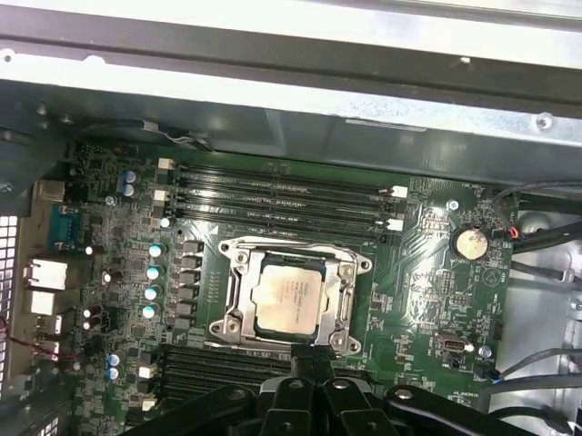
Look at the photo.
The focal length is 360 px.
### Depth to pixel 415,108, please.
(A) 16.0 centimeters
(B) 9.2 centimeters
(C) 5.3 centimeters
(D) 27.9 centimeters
(B) 9.2 centimeters

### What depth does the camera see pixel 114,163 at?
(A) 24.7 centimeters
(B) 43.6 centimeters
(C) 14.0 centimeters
(A) 24.7 centimeters

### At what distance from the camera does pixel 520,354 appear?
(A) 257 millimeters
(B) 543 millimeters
(A) 257 millimeters

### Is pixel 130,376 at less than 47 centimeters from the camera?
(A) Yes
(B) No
(A) Yes

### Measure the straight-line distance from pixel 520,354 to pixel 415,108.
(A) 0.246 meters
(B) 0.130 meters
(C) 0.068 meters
(A) 0.246 meters

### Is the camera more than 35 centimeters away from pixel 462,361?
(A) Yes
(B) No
(B) No

